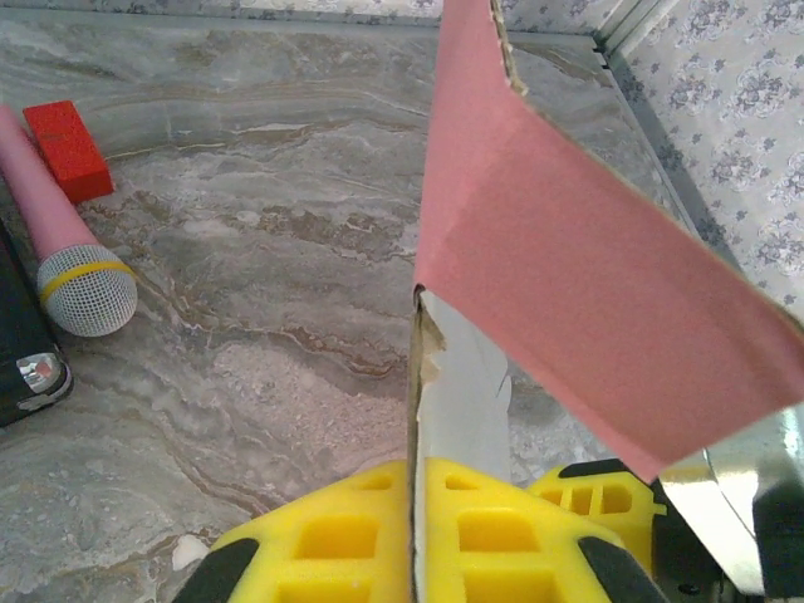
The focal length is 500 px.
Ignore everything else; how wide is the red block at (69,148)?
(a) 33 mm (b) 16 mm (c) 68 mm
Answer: a
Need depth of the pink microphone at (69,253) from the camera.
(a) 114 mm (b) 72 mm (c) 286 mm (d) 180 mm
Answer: c
